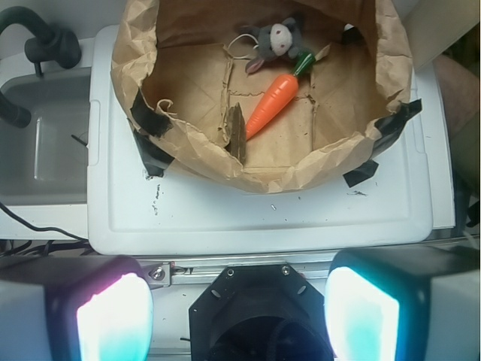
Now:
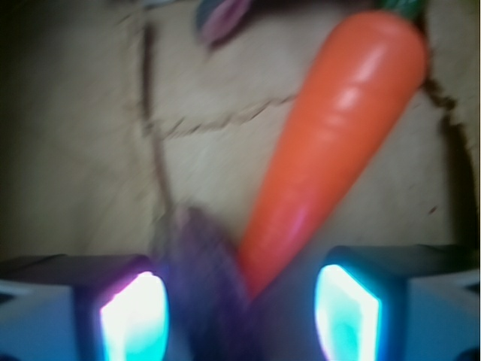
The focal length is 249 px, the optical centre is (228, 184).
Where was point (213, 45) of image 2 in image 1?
[249, 74]
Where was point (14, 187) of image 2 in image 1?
[183, 97]
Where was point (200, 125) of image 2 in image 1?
[241, 94]
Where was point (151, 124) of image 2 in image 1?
[228, 90]
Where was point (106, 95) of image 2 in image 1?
[218, 79]
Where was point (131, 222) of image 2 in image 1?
[216, 114]
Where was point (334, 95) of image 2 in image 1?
[274, 90]
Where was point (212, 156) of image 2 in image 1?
[243, 102]
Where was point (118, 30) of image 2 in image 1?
[225, 63]
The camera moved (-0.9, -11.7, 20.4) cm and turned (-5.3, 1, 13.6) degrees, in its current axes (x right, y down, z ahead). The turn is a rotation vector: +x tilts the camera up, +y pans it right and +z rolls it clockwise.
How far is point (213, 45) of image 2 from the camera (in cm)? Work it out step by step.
Match in image 1: (249, 74)
Lens distortion: small
With the camera's turn undone = (249, 74) rotated by (5.3, -1, -13.6) degrees = (215, 44)
Parallax in x = 215 - 213 = 2 px, too small to triangulate
Estimated depth ~ 8.5 cm
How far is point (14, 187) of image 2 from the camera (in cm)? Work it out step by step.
Match in image 1: (183, 97)
Lens distortion: too large to triangulate
Estimated depth ~ 8.3 cm
